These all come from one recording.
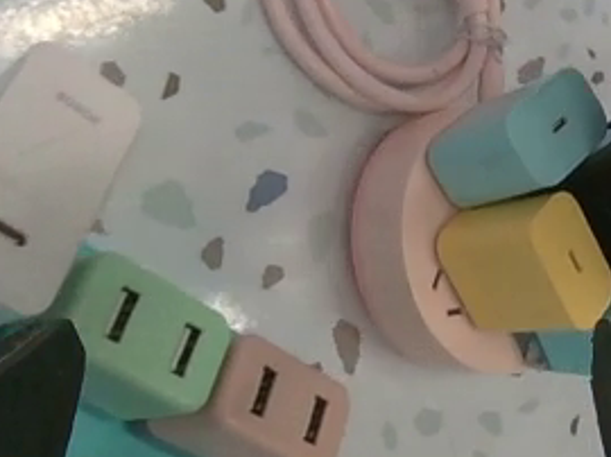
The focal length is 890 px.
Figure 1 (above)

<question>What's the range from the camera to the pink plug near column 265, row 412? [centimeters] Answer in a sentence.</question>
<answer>The pink plug near column 265, row 412 appears at a camera distance of 21.9 cm.</answer>
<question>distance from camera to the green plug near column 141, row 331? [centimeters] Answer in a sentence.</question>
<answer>The estimated depth of the green plug near column 141, row 331 from the camera is 20.3 cm.</answer>
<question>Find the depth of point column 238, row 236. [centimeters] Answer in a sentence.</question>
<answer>Seen from the camera, point column 238, row 236 lies at a depth of 30.6 cm.</answer>
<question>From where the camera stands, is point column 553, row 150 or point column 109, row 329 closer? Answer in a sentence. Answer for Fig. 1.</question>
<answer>Of point column 553, row 150 and point column 109, row 329, nearest the camera position is point column 109, row 329.</answer>
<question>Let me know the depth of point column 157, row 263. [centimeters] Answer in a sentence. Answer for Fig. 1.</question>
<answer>In camera coordinates, point column 157, row 263 has a depth of 28.9 cm.</answer>
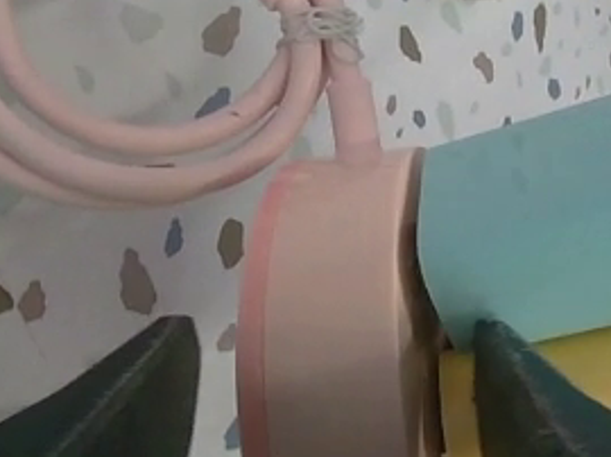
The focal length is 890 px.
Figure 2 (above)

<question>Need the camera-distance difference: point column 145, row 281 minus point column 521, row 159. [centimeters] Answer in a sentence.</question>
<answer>The front-to-back separation from point column 521, row 159 back to point column 145, row 281 is 11.2 cm.</answer>
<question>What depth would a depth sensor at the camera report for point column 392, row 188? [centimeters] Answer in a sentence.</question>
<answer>Point column 392, row 188 has a depth from the camera of 15.6 cm.</answer>
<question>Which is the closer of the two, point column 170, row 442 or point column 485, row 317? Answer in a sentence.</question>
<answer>Measured from the camera, the closer of point column 170, row 442 and point column 485, row 317 is point column 170, row 442.</answer>
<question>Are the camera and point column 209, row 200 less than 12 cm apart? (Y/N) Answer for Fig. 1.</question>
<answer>N.</answer>
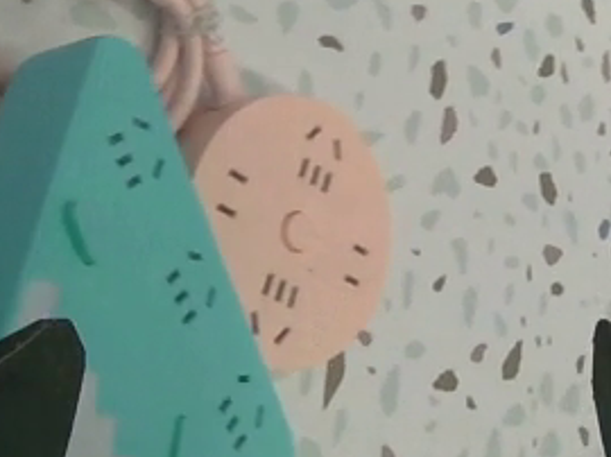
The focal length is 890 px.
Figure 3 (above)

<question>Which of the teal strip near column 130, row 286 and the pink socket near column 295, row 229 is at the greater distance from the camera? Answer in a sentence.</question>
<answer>Out of the teal strip near column 130, row 286 and the pink socket near column 295, row 229, the one further from the camera is the pink socket.</answer>
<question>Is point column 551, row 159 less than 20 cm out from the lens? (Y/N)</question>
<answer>N.</answer>
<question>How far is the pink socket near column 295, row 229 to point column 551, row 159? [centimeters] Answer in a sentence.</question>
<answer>Measured point to point, the pink socket near column 295, row 229 and point column 551, row 159 are 23.4 cm apart.</answer>
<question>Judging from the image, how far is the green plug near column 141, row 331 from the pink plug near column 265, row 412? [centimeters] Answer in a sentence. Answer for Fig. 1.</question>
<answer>distance from the green plug near column 141, row 331 to the pink plug near column 265, row 412 is roughly 3.9 cm</answer>
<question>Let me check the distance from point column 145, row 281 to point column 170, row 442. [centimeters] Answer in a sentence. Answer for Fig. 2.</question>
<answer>Between point column 145, row 281 and point column 170, row 442, the distance is 14.1 cm.</answer>
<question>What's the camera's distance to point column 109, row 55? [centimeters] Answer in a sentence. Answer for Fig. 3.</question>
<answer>Seen from the camera, point column 109, row 55 lies at a depth of 24.9 cm.</answer>
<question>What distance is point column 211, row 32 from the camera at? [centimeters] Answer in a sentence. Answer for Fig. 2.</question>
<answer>From the look of it, point column 211, row 32 is 27.8 cm from the camera.</answer>
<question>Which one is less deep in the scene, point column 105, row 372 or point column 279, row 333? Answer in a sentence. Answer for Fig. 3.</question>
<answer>Of the two, point column 105, row 372 and point column 279, row 333, the one nearest the camera is point column 105, row 372.</answer>
